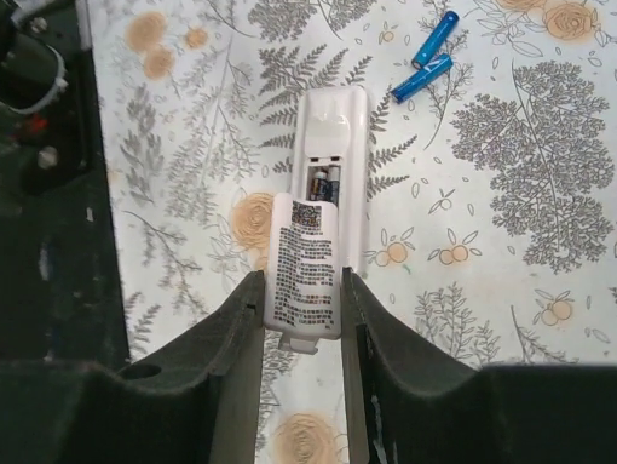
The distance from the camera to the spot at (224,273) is 0.32 m.
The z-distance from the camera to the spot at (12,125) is 0.43 m.
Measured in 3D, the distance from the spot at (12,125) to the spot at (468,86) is 0.39 m.
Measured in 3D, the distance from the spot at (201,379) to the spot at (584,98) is 0.29 m.
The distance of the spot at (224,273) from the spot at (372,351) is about 0.25 m.
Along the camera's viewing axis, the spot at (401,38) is 0.33 m out.
